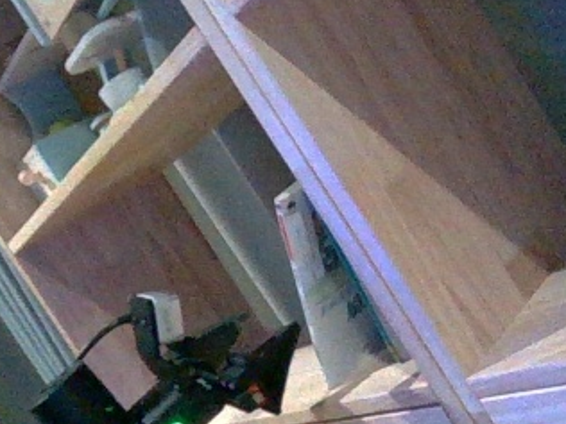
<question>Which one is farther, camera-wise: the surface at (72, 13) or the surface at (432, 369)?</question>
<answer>The surface at (72, 13).</answer>
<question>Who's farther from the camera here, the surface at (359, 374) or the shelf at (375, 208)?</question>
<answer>The surface at (359, 374).</answer>
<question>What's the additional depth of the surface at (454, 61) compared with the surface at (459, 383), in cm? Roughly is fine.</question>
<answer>13 cm.</answer>
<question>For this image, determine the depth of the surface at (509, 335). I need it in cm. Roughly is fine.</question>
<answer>57 cm.</answer>
